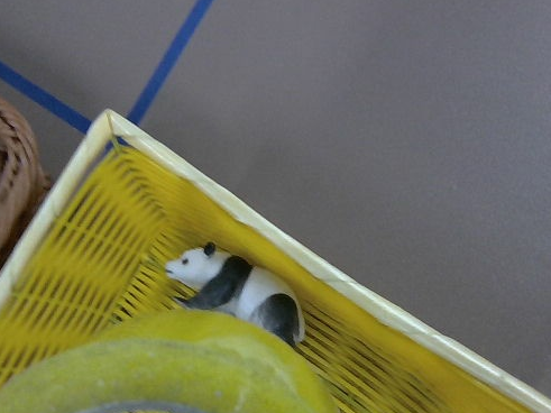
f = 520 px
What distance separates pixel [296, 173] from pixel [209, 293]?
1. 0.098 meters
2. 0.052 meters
1. 0.098 meters
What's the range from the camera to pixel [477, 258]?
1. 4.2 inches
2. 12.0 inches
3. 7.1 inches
2. 12.0 inches
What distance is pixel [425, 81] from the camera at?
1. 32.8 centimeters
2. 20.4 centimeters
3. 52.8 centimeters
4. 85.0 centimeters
1. 32.8 centimeters
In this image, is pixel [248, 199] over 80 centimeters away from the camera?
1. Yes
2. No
2. No
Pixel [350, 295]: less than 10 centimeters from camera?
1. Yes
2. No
2. No
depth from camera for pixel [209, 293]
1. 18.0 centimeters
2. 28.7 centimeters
2. 28.7 centimeters
